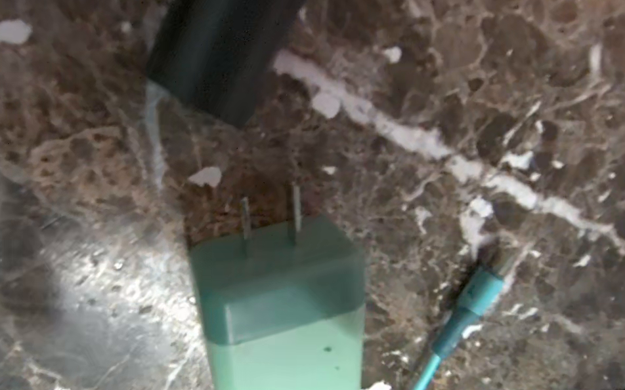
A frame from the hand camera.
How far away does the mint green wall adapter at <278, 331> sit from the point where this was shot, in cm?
10.4 cm.
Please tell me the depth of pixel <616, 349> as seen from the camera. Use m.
0.207 m.
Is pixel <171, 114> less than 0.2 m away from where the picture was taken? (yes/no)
Yes.
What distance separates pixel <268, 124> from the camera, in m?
0.116 m.
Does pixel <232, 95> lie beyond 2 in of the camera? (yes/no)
Yes.
